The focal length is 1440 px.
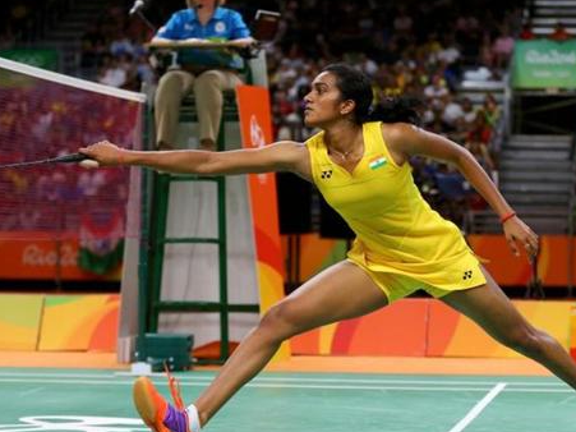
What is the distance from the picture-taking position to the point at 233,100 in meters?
12.9

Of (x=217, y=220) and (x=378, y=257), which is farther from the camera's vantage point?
(x=217, y=220)

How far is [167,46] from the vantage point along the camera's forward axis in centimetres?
1235

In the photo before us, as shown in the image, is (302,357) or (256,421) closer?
(256,421)

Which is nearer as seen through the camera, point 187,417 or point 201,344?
point 187,417

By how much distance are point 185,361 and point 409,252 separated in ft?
19.1

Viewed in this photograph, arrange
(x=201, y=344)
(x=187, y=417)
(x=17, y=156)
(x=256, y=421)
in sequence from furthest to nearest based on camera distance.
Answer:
(x=201, y=344)
(x=17, y=156)
(x=256, y=421)
(x=187, y=417)

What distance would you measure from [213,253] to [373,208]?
668 cm

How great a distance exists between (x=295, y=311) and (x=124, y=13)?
24.1 m

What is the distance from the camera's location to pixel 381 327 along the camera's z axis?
13.8 m

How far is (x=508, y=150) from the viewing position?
80.6 feet

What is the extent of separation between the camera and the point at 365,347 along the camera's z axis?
13817mm

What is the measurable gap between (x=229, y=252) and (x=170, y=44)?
2.16m

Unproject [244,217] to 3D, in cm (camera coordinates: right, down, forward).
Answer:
(-40, 2, 1329)

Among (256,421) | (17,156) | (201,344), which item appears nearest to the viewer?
(256,421)

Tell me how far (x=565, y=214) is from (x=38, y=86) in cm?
1135

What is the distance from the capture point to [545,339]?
706 centimetres

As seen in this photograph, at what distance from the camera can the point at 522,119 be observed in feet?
83.0

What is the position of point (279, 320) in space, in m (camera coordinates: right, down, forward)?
(-0.04, 0.49, 6.76)

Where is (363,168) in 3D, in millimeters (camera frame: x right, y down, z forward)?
(351, -223, 6717)

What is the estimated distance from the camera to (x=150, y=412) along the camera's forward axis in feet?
21.1

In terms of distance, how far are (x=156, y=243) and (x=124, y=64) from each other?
14.9 metres

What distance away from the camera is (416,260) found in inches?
272
